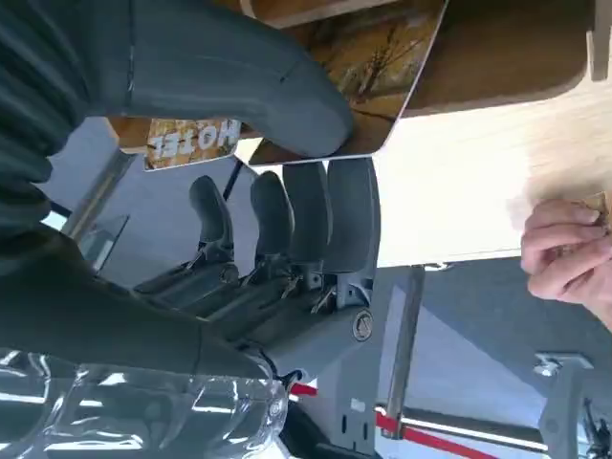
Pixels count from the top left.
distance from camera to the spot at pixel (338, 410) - 1141 mm
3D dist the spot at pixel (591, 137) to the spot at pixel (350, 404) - 1071 mm
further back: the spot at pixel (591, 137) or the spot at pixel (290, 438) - the spot at pixel (290, 438)
